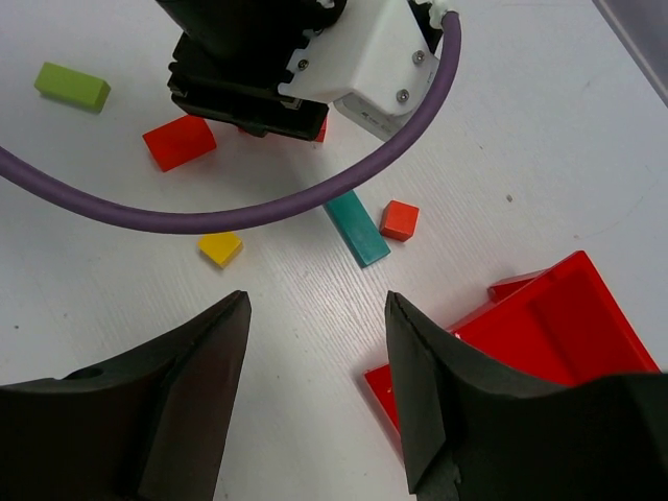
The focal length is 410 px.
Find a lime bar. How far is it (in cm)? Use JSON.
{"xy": [72, 87], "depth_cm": 33.4}
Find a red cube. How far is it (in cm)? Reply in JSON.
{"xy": [398, 220], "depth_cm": 33.5}
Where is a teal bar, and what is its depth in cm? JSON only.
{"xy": [357, 230], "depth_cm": 34.1}
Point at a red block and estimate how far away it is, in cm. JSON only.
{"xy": [180, 143], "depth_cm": 32.4}
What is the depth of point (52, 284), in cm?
31.5
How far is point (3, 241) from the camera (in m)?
0.316
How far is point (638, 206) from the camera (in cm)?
39.6
